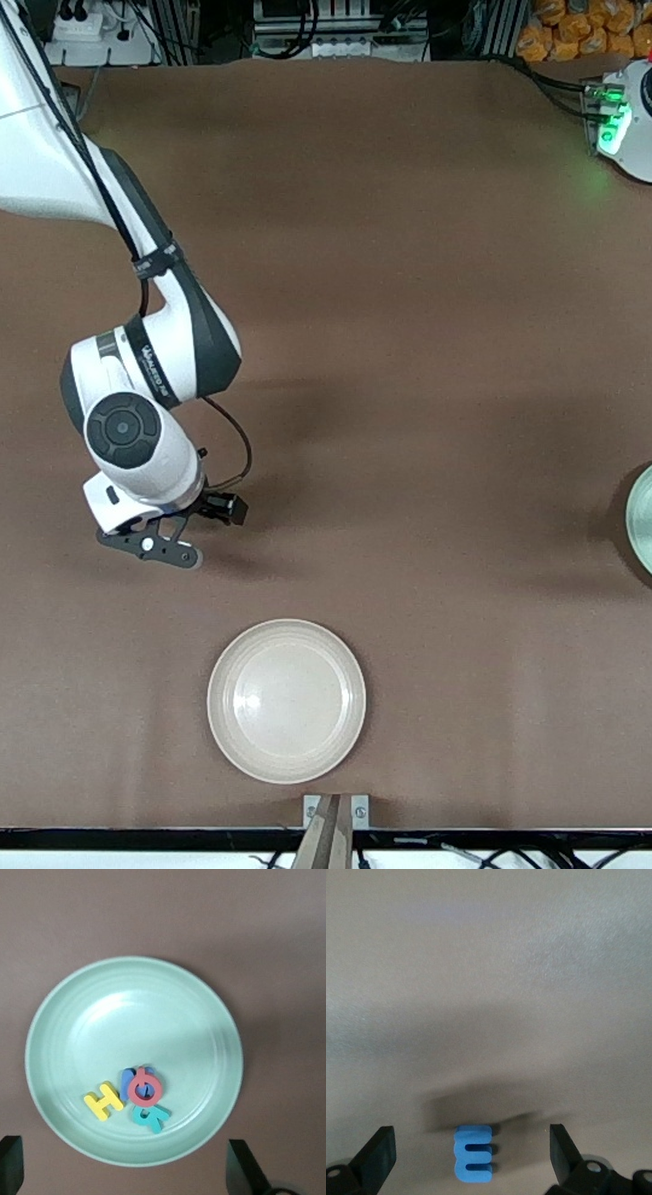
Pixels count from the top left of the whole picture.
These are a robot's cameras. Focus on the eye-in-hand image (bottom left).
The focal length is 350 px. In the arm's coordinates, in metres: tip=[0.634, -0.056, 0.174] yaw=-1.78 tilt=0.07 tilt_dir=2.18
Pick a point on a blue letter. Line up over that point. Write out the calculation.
Blue letter: at (128, 1075)
Where the gripper would land: (146, 1063)
Gap right in the picture ≈ -0.016 m
Gap up in the picture ≈ -0.011 m
Picture right, in the arm's axes = (cos(yaw), sin(yaw)) = (cos(-1.78), sin(-1.78)) = (-0.208, -0.978)
Picture up, in the arm's axes = (-sin(yaw), cos(yaw)) = (0.978, -0.208)
Move = gap right × picture right + gap up × picture up = -0.016 × (-0.208, -0.978) + (-0.011) × (0.978, -0.208) = (-0.007, 0.018) m
Goal = tip + move = (0.634, -0.056) + (-0.007, 0.018) = (0.627, -0.038) m
Length of the move = √((-0.007)² + 0.018²) = 0.019 m
Already lined up (within 0.02 m)? 0.019 < 0.02, so yes
